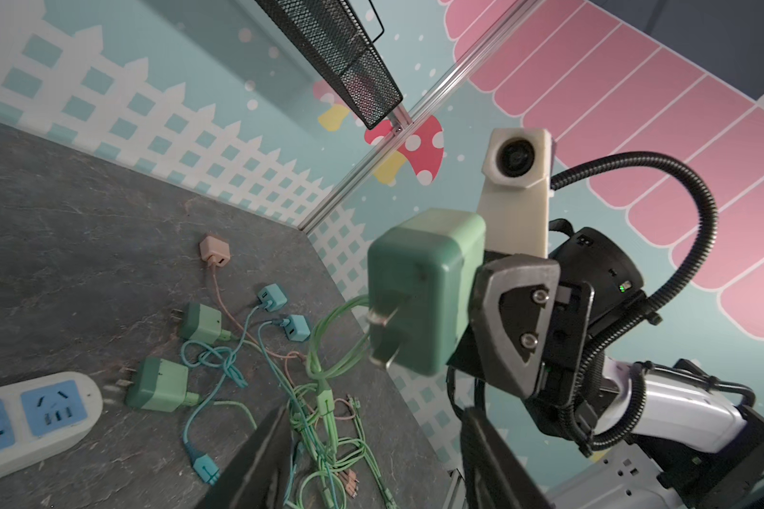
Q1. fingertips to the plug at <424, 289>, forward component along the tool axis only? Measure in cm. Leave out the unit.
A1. 1.3

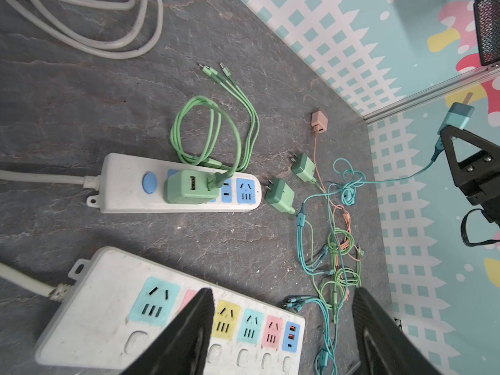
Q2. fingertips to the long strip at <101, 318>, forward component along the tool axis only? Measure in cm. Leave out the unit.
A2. 4.6

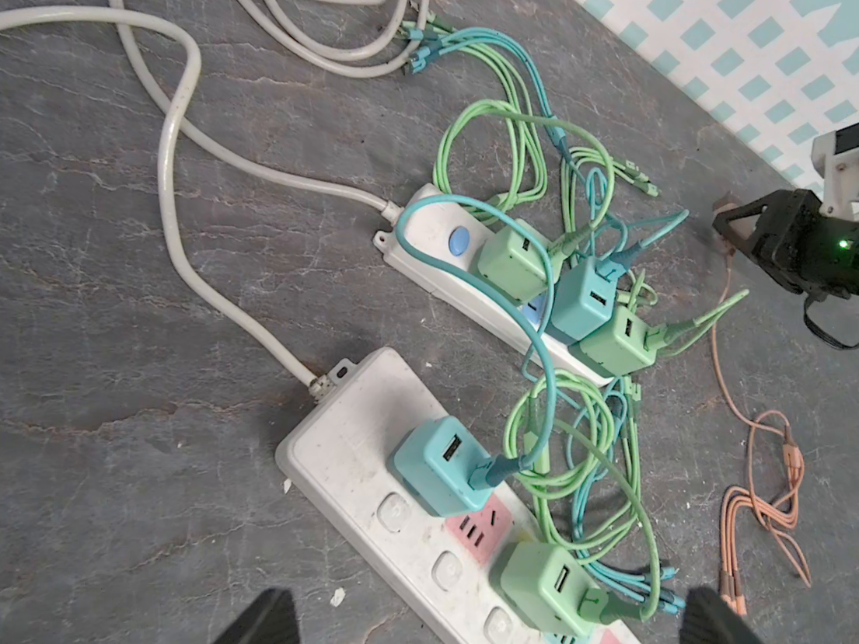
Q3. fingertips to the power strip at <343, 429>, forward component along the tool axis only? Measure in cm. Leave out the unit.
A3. 15.1

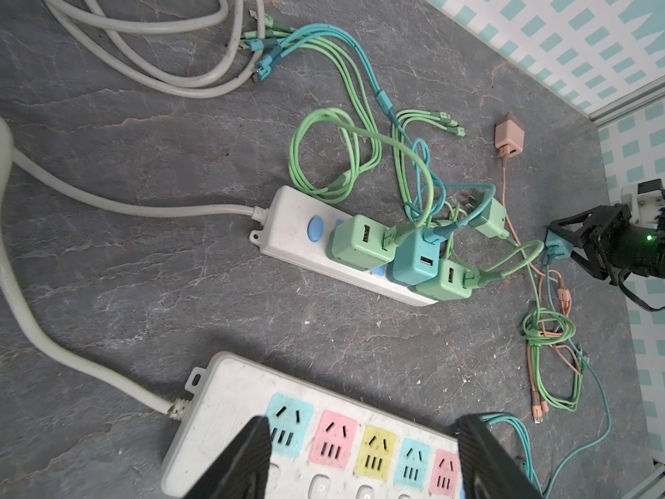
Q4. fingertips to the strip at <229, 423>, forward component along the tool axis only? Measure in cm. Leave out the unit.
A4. 7.2

